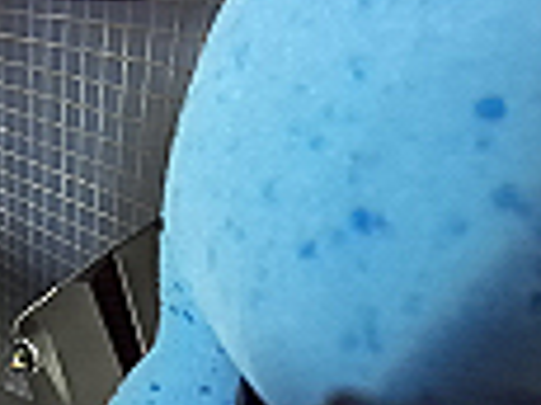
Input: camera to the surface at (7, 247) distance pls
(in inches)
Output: 38.8 inches, roughly.
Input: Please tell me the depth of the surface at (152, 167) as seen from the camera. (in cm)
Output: I'd say 72.8 centimetres.
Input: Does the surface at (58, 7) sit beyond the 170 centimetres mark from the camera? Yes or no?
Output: no
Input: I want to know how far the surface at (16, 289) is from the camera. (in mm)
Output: Looks like 1011 millimetres.
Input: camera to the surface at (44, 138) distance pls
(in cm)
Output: I'd estimate 83.6 centimetres.
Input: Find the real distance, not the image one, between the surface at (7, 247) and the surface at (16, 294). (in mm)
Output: The distance is about 133 millimetres.
